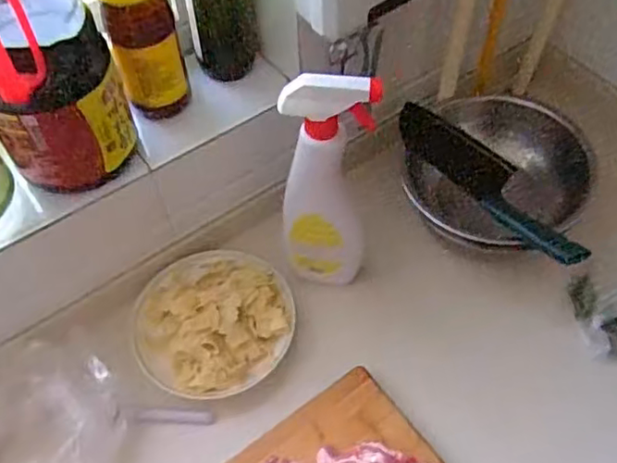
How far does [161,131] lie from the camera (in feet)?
2.332

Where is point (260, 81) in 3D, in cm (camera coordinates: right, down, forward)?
(-5.7, -17.7, 73.8)

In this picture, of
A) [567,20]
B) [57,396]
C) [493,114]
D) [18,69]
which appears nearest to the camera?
[18,69]

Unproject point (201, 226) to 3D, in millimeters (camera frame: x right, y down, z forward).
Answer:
(-126, -6, 734)

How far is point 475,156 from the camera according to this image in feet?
2.427

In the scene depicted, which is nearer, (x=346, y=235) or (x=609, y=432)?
(x=346, y=235)

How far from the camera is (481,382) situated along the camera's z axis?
0.820m

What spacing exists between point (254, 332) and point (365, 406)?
0.479ft

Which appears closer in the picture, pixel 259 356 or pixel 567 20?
pixel 259 356

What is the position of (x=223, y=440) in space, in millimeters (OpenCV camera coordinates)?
(-91, 224, 670)

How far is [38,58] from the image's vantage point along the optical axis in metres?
0.508

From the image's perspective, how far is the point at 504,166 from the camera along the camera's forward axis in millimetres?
724

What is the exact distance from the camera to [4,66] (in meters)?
0.490

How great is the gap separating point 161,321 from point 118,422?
0.119 metres

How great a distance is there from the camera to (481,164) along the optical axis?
0.732m

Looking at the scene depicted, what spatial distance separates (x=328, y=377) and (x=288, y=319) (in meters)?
0.098

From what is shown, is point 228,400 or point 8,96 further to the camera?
point 228,400

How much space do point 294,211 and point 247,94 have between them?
168 millimetres

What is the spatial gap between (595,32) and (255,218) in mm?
558

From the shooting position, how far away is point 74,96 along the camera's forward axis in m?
0.544

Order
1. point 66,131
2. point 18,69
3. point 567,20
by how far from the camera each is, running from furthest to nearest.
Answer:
point 567,20, point 66,131, point 18,69

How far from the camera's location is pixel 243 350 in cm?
68.7

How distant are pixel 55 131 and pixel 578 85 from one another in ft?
2.445
